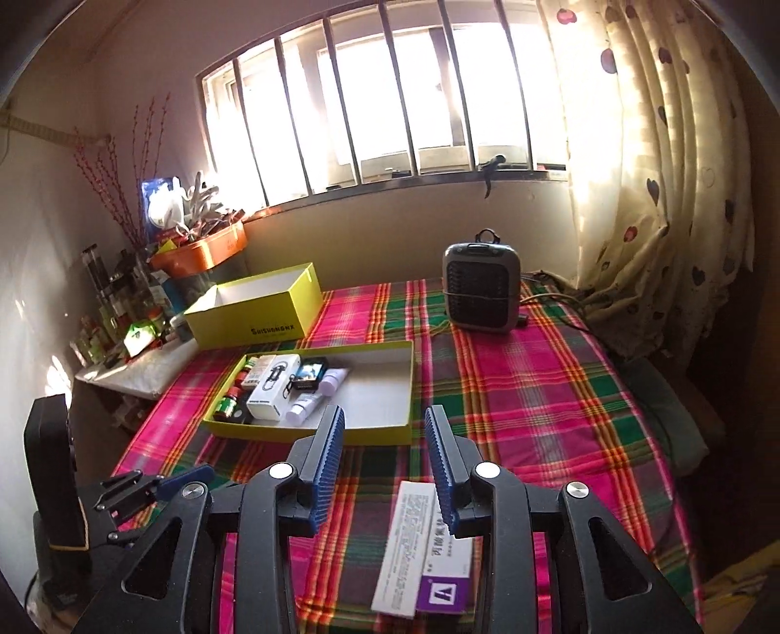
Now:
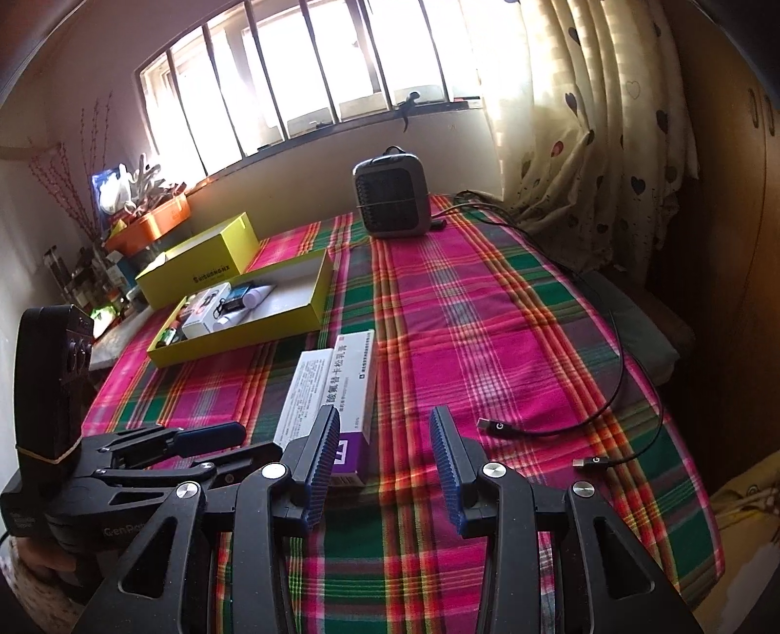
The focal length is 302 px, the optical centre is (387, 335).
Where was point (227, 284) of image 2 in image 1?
[296, 356]
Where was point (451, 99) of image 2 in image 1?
[535, 166]
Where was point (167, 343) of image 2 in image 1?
[227, 415]
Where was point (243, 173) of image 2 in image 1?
[308, 211]
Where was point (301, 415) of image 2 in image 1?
[408, 555]
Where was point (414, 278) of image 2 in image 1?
[504, 395]
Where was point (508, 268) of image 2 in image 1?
[591, 394]
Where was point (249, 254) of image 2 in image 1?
[314, 311]
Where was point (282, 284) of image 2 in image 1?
[358, 368]
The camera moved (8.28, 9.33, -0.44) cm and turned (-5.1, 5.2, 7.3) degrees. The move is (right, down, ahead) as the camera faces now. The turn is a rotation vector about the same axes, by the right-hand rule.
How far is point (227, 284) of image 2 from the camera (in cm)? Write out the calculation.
Same point in image 1: (296, 356)
Lens distortion: too large to triangulate
Estimated depth ≈ 42.0 cm
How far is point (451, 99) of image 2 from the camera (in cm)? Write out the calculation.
Same point in image 1: (535, 166)
Lens distortion: too large to triangulate
Estimated depth ≈ 55.5 cm
